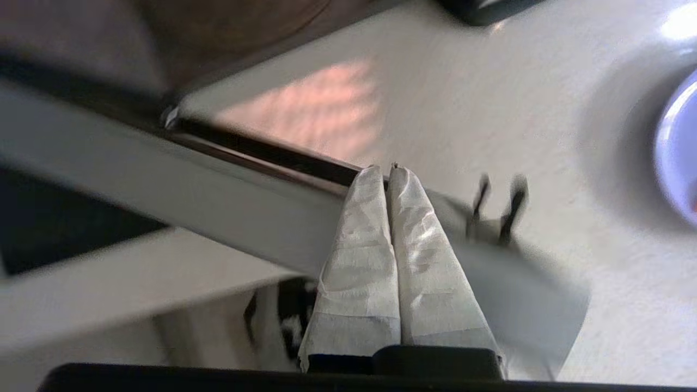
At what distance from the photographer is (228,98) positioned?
43.4 centimetres

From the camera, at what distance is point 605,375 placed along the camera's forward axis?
1.276 ft

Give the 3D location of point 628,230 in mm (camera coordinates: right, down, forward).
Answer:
(300, 34, 375)

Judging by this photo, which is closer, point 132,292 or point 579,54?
point 579,54

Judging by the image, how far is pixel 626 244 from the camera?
37.7 centimetres

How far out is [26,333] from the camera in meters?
0.529

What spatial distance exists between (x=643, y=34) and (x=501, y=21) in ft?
0.453

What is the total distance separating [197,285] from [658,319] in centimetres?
54.1

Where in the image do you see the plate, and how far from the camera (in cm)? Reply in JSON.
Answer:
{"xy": [678, 147], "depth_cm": 35.8}

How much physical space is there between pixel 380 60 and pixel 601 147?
25.6cm

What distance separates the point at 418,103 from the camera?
1.299 feet

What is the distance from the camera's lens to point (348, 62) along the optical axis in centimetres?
40.6

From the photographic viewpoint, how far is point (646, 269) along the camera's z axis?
37.5 cm

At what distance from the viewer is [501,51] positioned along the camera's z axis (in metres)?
0.377

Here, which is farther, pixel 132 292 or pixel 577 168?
pixel 132 292

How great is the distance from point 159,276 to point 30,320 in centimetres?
24.1

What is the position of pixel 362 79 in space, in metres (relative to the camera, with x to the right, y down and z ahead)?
(0.015, -0.136, 0.405)
